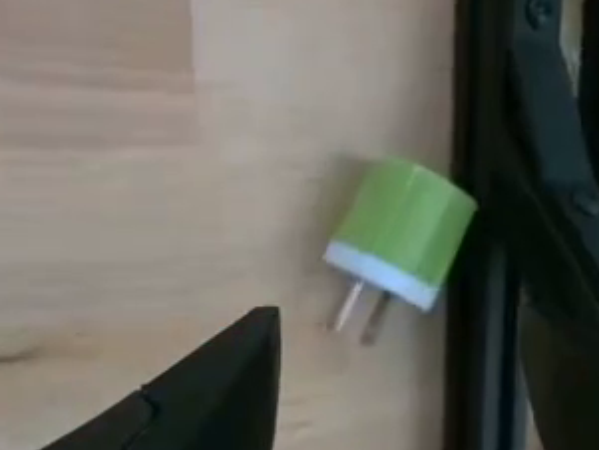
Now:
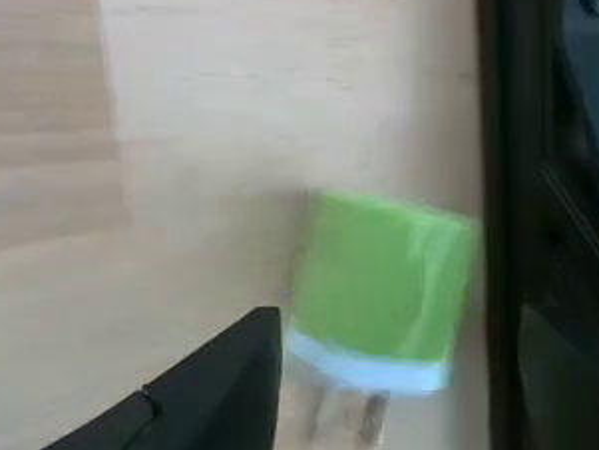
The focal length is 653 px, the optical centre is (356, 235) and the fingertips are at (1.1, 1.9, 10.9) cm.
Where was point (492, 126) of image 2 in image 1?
[462, 108]
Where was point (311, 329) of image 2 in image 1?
[351, 239]
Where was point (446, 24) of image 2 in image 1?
[433, 29]
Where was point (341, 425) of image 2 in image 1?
[354, 322]
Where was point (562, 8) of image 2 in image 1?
[512, 22]
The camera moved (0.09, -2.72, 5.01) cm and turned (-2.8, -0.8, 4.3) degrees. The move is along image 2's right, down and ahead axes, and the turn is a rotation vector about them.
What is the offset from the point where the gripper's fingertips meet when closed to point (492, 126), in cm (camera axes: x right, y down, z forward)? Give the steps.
Same point in image 1: (462, 108)
Lens distortion: small
With the camera's turn undone = (462, 108) rotated by (2.8, 0.8, -4.3) degrees = (461, 66)
Parallax in y = 66 - 126 = -60 px
Pixels from centre = 66 - 235 = -169 px
Depth = (focal length * move down - pixels from centre * move ahead) / parallax = (653 * (-2.72) - (-169) * 5.01) / (-60) = (-1776.16 - (-846.69)) / (-60) = -929.47 / (-60) = 15.5 cm
Right of the camera = (x - centre x) * depth / focal length = (492 - 356) * 15.5 / 653 = 3.2 cm
Down from the camera = (y - centre y) * depth / focal length = (126 - 235) * 15.5 / 653 = -2.6 cm
Offset = (right, down, depth) - fingertips = (3.2, -2.6, 15.5) - (1.1, 1.9, 10.9) = (2.1, -4.5, 4.6) cm
If I closed now, would that point be between the fingertips? no
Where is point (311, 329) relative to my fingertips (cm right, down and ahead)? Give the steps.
Same point in image 1: (351, 239)
Lens distortion: small
With the camera's turn undone = (351, 239) rotated by (2.8, 0.8, -4.3) degrees = (359, 207)
Parallax in y = 207 - 329 = -122 px
Pixels from centre = 207 - 235 = -28 px
Depth = (focal length * move down - pixels from centre * move ahead) / parallax = (653 * (-2.72) - (-28) * 5.01) / (-122) = (-1776.16 - (-140.28)) / (-122) = -1635.88 / (-122) = 13.4 cm
Right of the camera = (x - centre x) * depth / focal length = (311 - 356) * 13.4 / 653 = -0.9 cm
Down from the camera = (y - centre y) * depth / focal length = (329 - 235) * 13.4 / 653 = 1.9 cm
Offset = (right, down, depth) - fingertips = (-0.9, 1.9, 13.4) - (1.1, 1.9, 10.9) = (-2.0, 0.0, 2.5) cm
If I closed now, would that point be between the fingertips? no
